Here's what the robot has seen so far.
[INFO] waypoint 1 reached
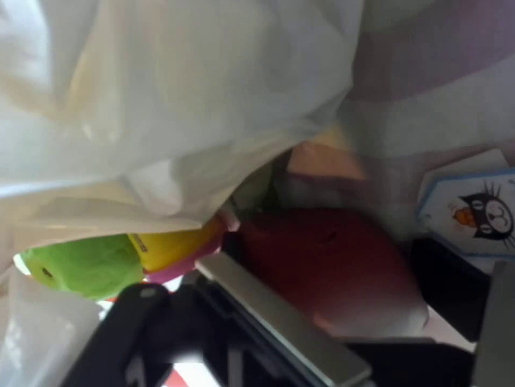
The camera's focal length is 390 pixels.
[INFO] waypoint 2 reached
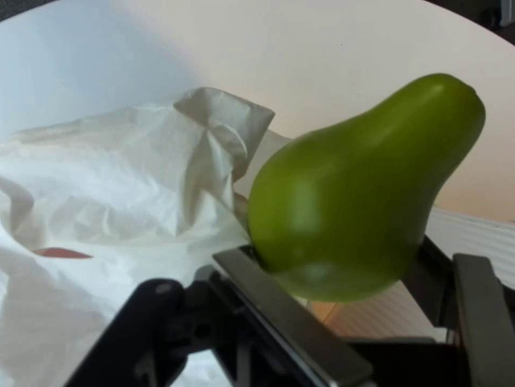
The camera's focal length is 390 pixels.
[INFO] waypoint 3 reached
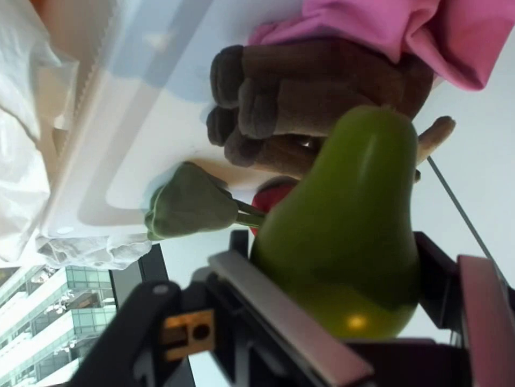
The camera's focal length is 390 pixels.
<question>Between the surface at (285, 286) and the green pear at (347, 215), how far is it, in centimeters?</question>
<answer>3.1 cm</answer>
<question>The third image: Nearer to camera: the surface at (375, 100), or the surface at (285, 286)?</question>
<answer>the surface at (285, 286)</answer>
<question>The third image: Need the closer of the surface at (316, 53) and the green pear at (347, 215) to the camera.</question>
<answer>the green pear at (347, 215)</answer>
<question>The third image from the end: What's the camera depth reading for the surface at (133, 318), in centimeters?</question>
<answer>9.5 cm</answer>
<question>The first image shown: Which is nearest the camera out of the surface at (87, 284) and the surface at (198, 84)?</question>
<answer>the surface at (198, 84)</answer>
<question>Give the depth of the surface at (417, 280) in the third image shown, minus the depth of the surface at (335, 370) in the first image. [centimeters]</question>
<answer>6.3 cm</answer>
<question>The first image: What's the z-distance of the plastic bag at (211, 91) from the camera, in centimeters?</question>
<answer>10.8 cm</answer>
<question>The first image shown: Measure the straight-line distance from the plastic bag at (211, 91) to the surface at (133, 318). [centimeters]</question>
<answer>6.2 cm</answer>
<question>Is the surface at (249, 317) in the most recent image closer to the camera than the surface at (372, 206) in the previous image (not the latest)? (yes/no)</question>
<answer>yes</answer>
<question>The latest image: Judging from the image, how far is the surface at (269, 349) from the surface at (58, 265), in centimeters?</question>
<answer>72.0 cm</answer>
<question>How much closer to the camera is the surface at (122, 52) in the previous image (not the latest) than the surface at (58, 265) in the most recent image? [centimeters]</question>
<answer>38.8 cm</answer>
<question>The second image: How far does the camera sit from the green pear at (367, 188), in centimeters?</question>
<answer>12.6 cm</answer>
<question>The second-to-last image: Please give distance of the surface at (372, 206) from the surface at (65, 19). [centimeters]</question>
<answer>29.4 cm</answer>
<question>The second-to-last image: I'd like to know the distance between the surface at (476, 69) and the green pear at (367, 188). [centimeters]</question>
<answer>31.9 cm</answer>
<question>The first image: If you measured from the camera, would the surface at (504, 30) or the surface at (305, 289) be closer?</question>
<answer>the surface at (504, 30)</answer>
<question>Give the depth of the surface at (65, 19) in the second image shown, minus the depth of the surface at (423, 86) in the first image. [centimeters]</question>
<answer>18.4 cm</answer>
